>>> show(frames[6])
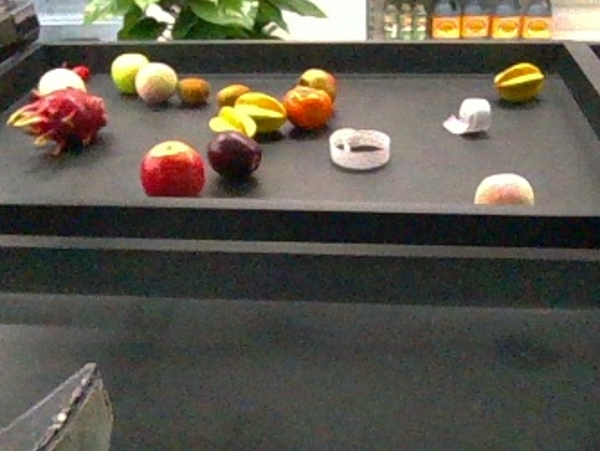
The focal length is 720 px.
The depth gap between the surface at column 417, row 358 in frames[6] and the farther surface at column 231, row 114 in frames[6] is 20 inches.
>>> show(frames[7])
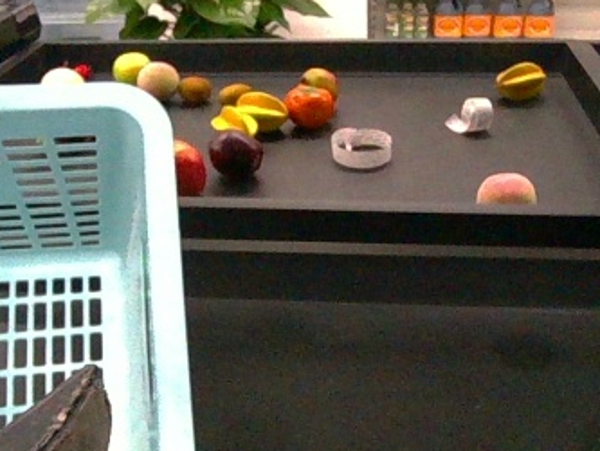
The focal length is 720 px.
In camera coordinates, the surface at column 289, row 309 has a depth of 33 inches.
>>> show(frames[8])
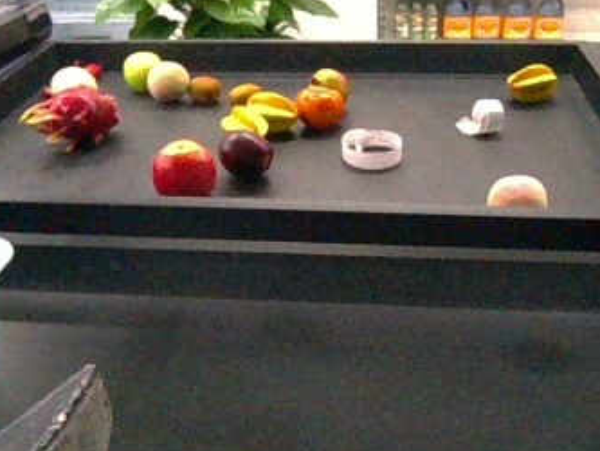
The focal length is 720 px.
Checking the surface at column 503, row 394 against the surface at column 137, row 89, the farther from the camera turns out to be the surface at column 137, row 89.
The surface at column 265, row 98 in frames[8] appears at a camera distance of 52 inches.
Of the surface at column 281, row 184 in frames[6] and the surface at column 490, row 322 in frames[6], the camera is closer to the surface at column 490, row 322 in frames[6].
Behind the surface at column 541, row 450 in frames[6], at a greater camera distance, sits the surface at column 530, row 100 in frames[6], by 29 inches.
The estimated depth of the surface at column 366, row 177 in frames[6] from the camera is 44 inches.
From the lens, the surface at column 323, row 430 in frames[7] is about 27 inches away.
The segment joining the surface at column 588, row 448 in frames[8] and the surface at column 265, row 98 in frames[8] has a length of 34 inches.
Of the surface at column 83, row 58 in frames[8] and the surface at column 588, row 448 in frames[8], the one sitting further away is the surface at column 83, row 58 in frames[8].
